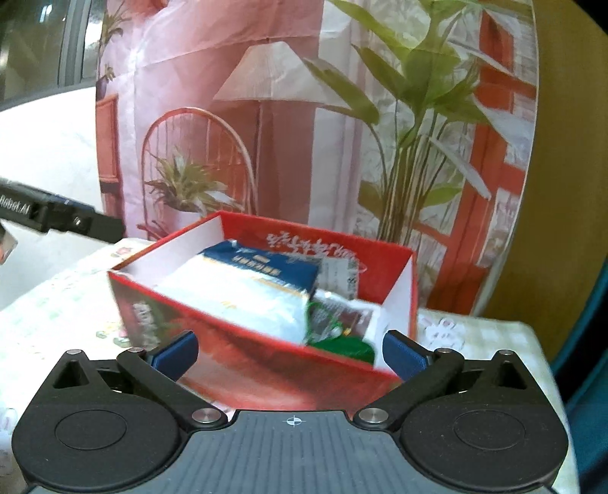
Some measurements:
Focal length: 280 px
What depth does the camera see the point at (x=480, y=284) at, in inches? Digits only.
17.9
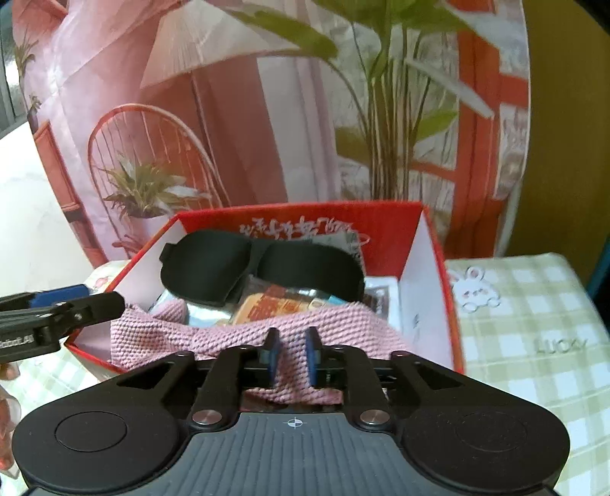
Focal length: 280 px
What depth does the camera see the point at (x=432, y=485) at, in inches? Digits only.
1.4
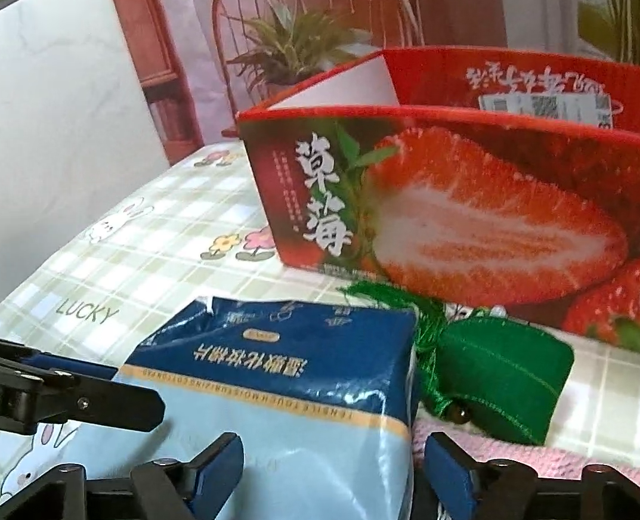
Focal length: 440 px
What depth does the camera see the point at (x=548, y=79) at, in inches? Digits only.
13.9
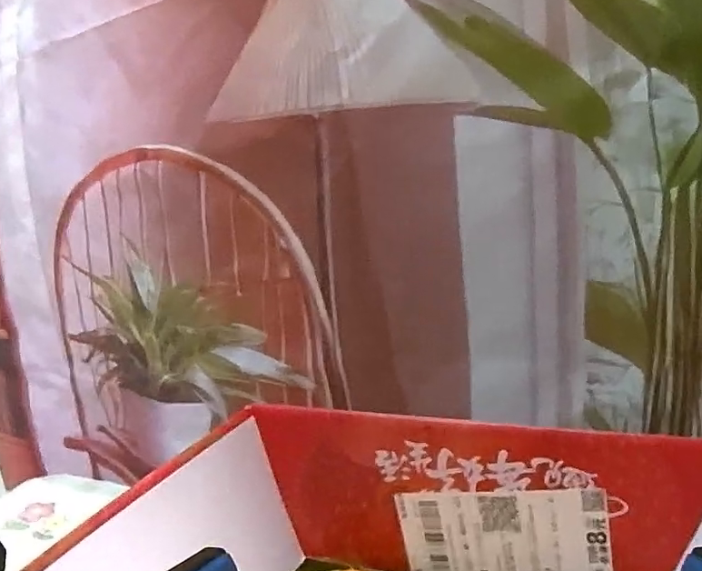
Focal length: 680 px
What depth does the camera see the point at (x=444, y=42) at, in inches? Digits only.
18.7
